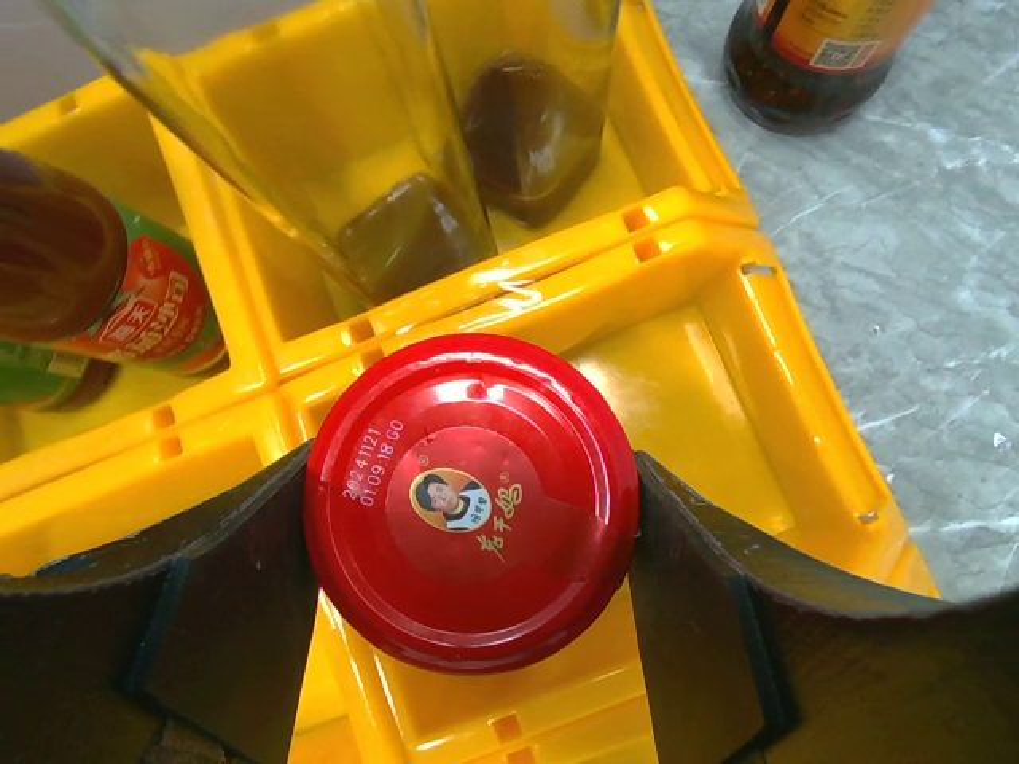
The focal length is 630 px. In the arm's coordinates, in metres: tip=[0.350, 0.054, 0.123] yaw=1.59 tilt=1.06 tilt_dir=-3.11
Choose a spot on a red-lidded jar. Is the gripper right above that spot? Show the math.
Red-lidded jar: pixel (472, 508)
Spot straight below the gripper: (482, 460)
Gap right in the picture ≈ 0.001 m
Gap up in the picture ≈ -0.011 m
Picture right, in the arm's axes = (cos(yaw), sin(yaw)) = (cos(1.59), sin(1.59)) = (-0.019, 1.000)
Picture up, in the arm's axes = (-sin(yaw), cos(yaw)) = (-1.000, -0.019)
Move = gap right × picture right + gap up × picture up = 0.001 × (-0.019, 1.000) + (-0.011) × (-1.000, -0.019) = (0.011, 0.001) m
New position = tip + move = (0.350, 0.054) + (0.011, 0.001) = (0.361, 0.055) m
Length of the move = √(0.011² + 0.001²) = 0.011 m
Lined up (within 0.02 m)? 0.011 < 0.02, so yes
